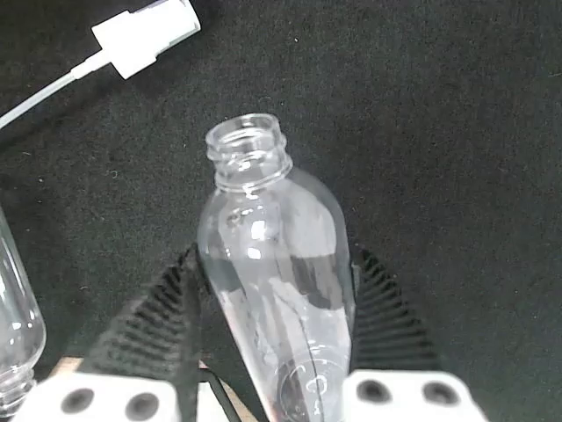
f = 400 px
**How far does the point at 279,181 lie from the point of view of this shot? Use a full sentence.**
The point at 279,181 appears at a camera distance of 12.1 cm.

**Let me know how far beyond the point at 191,110 the point at 489,265 sits along the viewing direction. Use a full sentence.**
The depth offset of the point at 489,265 relative to the point at 191,110 is 3.3 cm.

**Say how much deeper the point at 436,304 sits than the point at 123,156. Use a full sentence.**
The camera's distance to the point at 436,304 is greater than its distance to the point at 123,156 by 3.4 cm.

**please estimate depth for the point at 363,409
Use a full sentence.**
The camera sees the point at 363,409 at a depth of 7.2 cm.

**Give me the depth of the point at 80,120. Use a full sentence.**
Seen from the camera, the point at 80,120 lies at a depth of 18.5 cm.

**How far would I have to move to get from the point at 191,110 to the point at 123,156 in a straight line? Use a full sentence.**
The distance from the point at 191,110 to the point at 123,156 is 3.9 cm.

